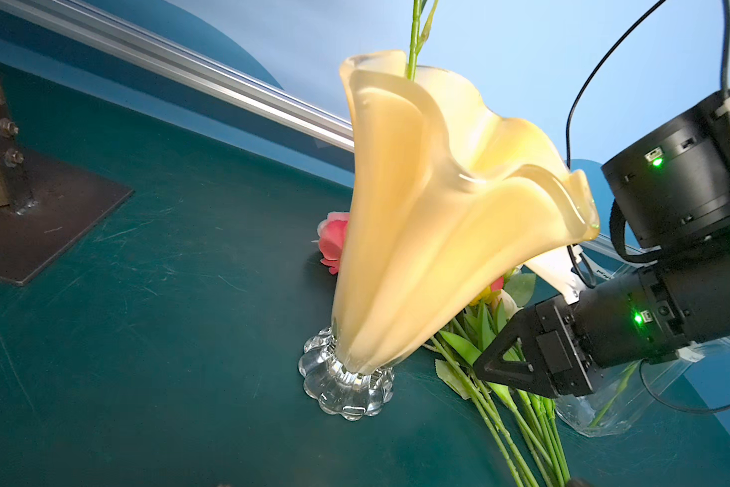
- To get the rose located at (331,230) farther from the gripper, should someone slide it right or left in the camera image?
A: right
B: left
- B
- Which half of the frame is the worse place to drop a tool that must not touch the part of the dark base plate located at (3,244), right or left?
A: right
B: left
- B
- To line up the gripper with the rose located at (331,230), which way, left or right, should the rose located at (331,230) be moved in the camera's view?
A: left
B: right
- B
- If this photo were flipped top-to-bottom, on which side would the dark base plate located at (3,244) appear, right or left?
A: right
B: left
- B
